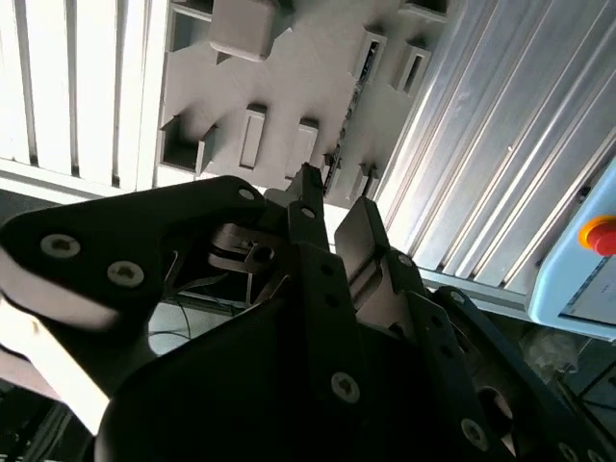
1. The red button at (599,236) — depth?
34.1 centimeters
2. Distance of point (500,127) from the lens?
34.2 centimeters
3. Judge whether point (473,84) lies more than 20 centimeters away from the camera. (yes/no)
yes
4. How far does point (267,64) lie from the point of view of this shot?
31.3 centimeters
5. Quick check: how far is point (474,195) from the red button at (599,236)?
11.1 centimeters
6. Measure the straight-line distance from point (184,253) to point (267,64).
25.4 centimeters
